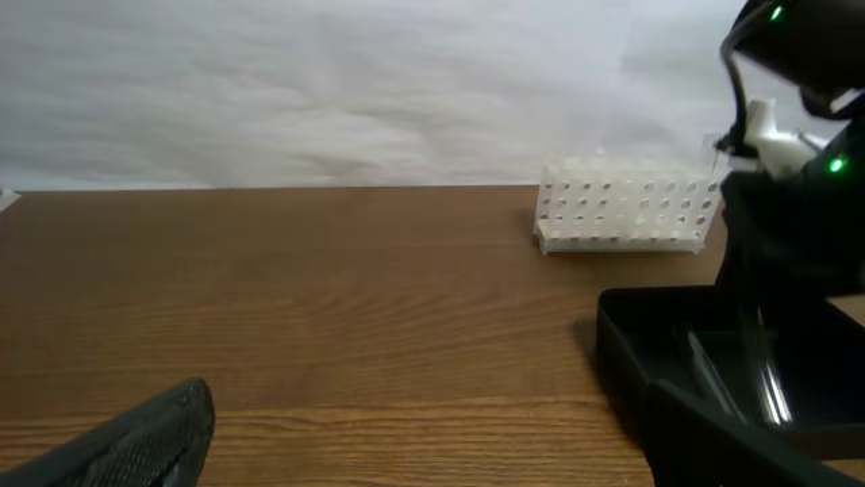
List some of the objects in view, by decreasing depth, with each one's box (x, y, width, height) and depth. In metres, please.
- white perforated rack: [535, 157, 192, 96], 0.455 m
- black plastic tray: [596, 285, 269, 175], 0.342 m

